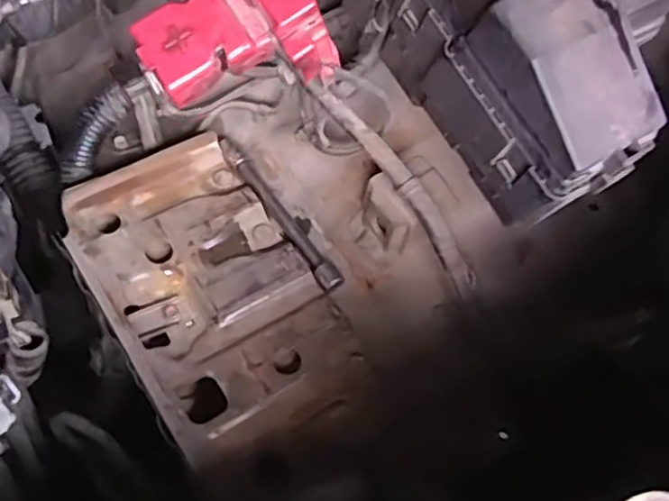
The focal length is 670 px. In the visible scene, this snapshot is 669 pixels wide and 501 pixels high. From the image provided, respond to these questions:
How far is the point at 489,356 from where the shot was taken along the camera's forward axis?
49.5 centimetres

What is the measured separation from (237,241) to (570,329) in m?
0.259

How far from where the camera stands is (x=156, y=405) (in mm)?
454

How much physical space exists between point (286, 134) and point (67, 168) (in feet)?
0.592

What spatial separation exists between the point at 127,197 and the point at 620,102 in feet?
1.212

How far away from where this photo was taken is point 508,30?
35.3 centimetres

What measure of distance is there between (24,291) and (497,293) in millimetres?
360

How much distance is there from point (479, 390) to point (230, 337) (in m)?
0.189

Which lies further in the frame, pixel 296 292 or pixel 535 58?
pixel 296 292

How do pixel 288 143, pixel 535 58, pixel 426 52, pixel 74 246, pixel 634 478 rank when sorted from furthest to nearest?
pixel 288 143 > pixel 74 246 > pixel 634 478 > pixel 426 52 > pixel 535 58

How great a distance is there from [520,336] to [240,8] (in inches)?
11.55

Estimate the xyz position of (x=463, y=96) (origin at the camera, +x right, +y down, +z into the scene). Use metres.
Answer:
(0.076, -0.090, 0.394)

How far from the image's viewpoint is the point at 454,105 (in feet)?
1.320

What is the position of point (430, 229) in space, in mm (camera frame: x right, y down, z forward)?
(66, -15, 466)

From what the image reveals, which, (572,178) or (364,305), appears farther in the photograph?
(364,305)

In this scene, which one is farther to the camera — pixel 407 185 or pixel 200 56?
pixel 407 185

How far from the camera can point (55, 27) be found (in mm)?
598

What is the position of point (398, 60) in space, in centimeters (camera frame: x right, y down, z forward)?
(4.4, -12.8, 45.6)

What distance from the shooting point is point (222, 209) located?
1.797ft

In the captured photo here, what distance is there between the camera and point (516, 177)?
0.388 m

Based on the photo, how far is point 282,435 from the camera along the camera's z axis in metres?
0.459

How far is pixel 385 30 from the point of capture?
1.474 feet

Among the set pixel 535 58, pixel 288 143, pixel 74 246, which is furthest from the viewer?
pixel 288 143
